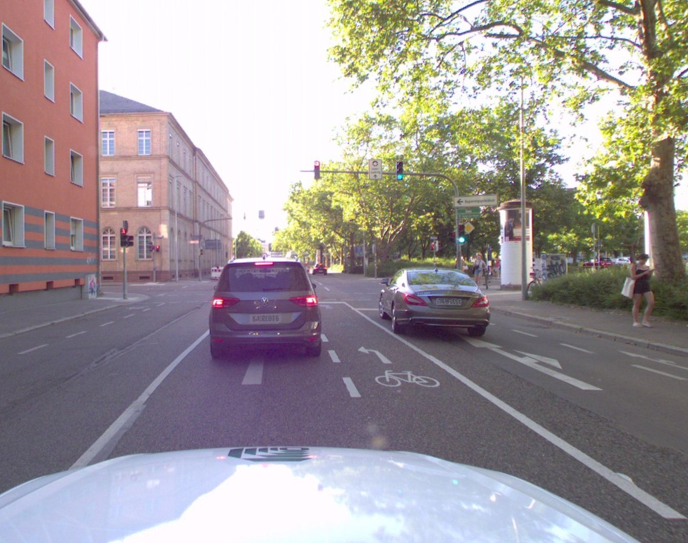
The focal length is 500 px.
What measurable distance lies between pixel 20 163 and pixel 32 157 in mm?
895

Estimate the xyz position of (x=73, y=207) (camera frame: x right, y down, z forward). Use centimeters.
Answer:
(-1117, -261, 1875)

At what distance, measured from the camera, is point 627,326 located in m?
12.2

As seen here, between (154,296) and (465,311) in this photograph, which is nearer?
(465,311)

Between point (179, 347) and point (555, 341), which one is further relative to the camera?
point (555, 341)

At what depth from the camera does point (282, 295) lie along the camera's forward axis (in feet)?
24.1

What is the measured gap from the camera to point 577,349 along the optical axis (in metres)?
9.47

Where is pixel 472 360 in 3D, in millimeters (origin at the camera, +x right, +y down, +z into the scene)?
(1854, 1326, 8045)

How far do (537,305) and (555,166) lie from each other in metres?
33.5

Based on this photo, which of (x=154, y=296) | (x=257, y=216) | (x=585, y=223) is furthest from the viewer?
(x=585, y=223)

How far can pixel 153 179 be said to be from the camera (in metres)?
38.0

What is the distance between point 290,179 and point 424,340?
5851 cm

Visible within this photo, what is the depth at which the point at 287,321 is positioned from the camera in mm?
7351

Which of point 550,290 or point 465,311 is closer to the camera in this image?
point 465,311

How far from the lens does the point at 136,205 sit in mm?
37853

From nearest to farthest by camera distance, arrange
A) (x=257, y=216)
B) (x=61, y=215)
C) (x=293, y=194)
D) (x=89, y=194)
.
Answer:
(x=61, y=215), (x=89, y=194), (x=257, y=216), (x=293, y=194)

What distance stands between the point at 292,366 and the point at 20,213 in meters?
12.9

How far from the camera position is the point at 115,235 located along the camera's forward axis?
37.8 m

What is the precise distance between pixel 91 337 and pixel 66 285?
32.6 ft

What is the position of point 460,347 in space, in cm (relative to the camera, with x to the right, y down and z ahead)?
(195, 131, 924)

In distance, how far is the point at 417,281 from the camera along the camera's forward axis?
10683 millimetres

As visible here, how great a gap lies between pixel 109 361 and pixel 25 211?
10592 millimetres

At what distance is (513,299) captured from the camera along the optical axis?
19.4 m
